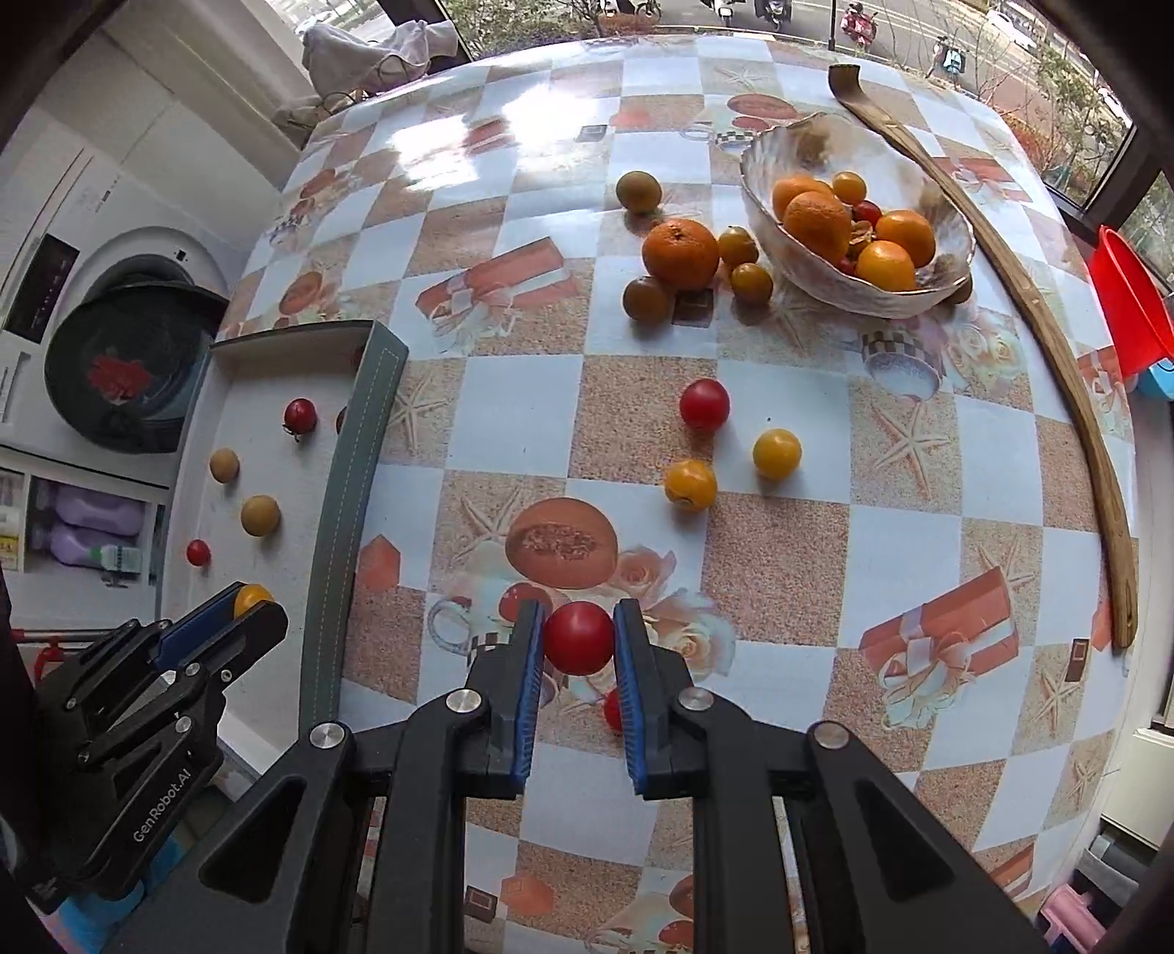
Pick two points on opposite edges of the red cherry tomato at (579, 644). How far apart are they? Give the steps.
Real size ≈ 2.0 cm
Edge pixels: (579, 601), (579, 676)
Apparent size = 676 − 601 = 75 px
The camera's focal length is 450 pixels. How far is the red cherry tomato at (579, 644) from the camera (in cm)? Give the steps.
Depth = focal length × real size ÷ apparent size = 450 × 2.0 ÷ 75 = 12.0 cm
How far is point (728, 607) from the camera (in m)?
0.184
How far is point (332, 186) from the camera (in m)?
0.319
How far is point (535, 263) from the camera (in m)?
0.236
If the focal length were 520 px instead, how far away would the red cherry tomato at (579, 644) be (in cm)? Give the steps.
Depth = focal length × real size ÷ apparent size = 520 × 2.0 ÷ 75 = 13.9 cm
